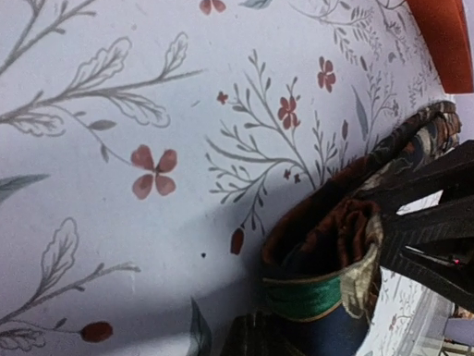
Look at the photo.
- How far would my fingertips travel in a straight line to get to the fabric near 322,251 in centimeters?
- 3 cm.
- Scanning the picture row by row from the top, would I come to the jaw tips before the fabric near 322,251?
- No.
